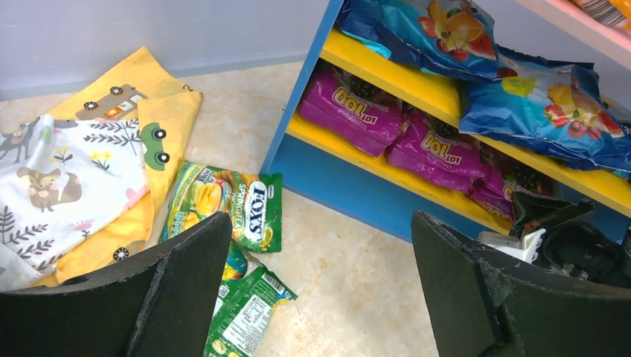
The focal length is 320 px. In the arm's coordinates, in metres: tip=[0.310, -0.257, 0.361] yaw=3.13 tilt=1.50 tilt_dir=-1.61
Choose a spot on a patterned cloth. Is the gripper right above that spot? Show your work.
Patterned cloth: at (73, 178)
Spot straight below the gripper: (231, 337)
Error right in the picture: about -0.231 m
Error up in the picture: about 0.169 m
Picture right, in the arm's axes = (cos(yaw), sin(yaw)) = (cos(3.13), sin(3.13)) = (-1.000, 0.012)
Picture up, in the arm's axes = (-sin(yaw), cos(yaw)) = (-0.012, -1.000)
Move = error right * picture right + error up * picture up = -0.231 * (-1.000, 0.012) + 0.169 * (-0.012, -1.000) = (0.229, -0.172) m
Goal = tip + move = (0.310, -0.257) + (0.229, -0.172) = (0.539, -0.429) m
Length of the move = sqrt(0.229^2 + (-0.172)^2) = 0.286 m
Lined up (within 0.02 m)? 0.286 >= 0.02, so no
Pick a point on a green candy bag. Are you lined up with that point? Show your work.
Green candy bag: at (213, 189)
Spot straight below the gripper: (231, 337)
Error right in the picture: about -0.058 m
Error up in the picture: about 0.195 m
Picture right, in the arm's axes = (cos(yaw), sin(yaw)) = (cos(3.13), sin(3.13)) = (-1.000, 0.012)
Picture up, in the arm's axes = (-sin(yaw), cos(yaw)) = (-0.012, -1.000)
Move = error right * picture right + error up * picture up = -0.058 * (-1.000, 0.012) + 0.195 * (-0.012, -1.000) = (0.056, -0.196) m
Goal = tip + move = (0.310, -0.257) + (0.056, -0.196) = (0.366, -0.453) m
Length of the move = sqrt(0.056^2 + (-0.196)^2) = 0.204 m
Lined up (within 0.02 m)? 0.204 >= 0.02, so no
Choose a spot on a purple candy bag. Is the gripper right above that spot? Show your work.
Purple candy bag: at (441, 158)
Spot straight below the gripper: (231, 337)
Error right in the picture: about 0.237 m
Error up in the picture: about 0.220 m
Picture right, in the arm's axes = (cos(yaw), sin(yaw)) = (cos(3.13), sin(3.13)) = (-1.000, 0.012)
Picture up, in the arm's axes = (-sin(yaw), cos(yaw)) = (-0.012, -1.000)
Move = error right * picture right + error up * picture up = 0.237 * (-1.000, 0.012) + 0.220 * (-0.012, -1.000) = (-0.240, -0.217) m
Goal = tip + move = (0.310, -0.257) + (-0.240, -0.217) = (0.070, -0.474) m
Length of the move = sqrt((-0.240)^2 + (-0.217)^2) = 0.324 m
Lined up (within 0.02 m)? 0.324 >= 0.02, so no
